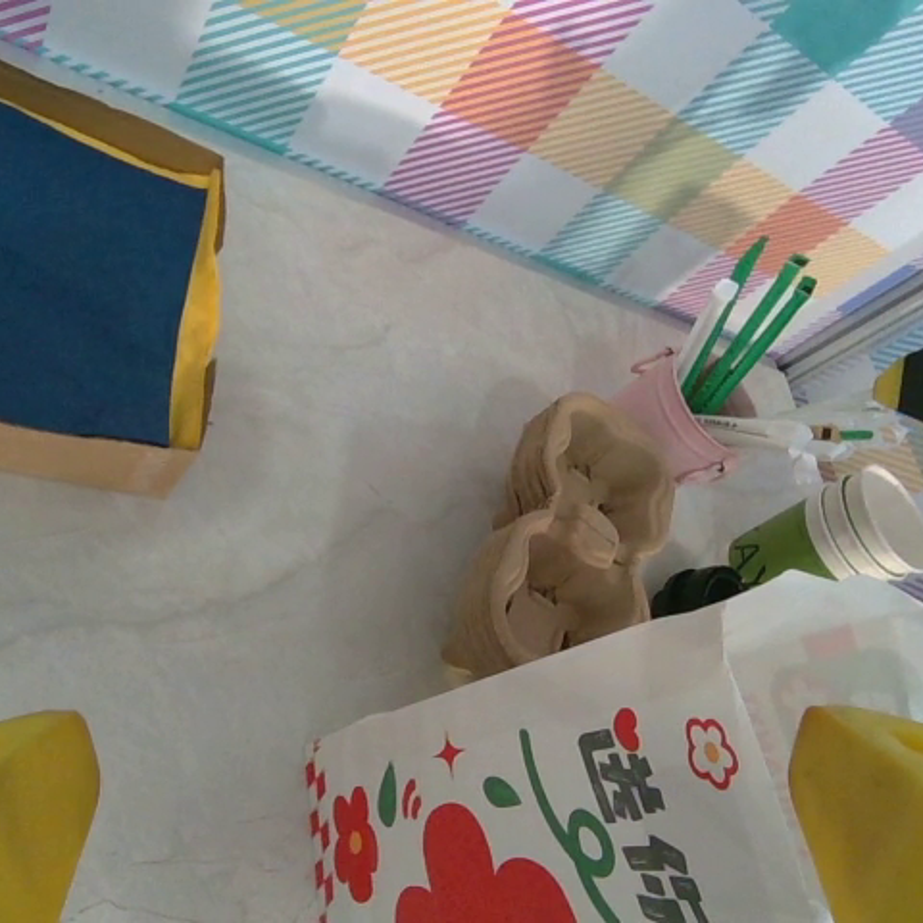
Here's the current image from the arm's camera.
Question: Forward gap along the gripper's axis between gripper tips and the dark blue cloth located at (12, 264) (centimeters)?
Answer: Approx. 31.2 cm.

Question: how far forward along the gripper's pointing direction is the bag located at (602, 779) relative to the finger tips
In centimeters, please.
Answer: Approx. 9.0 cm.

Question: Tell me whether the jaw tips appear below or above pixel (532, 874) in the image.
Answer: Above.

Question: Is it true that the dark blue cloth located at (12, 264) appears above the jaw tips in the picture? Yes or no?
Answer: Yes.

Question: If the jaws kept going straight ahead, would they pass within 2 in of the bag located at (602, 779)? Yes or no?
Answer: No.

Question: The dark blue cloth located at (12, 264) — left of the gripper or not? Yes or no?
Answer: Yes.

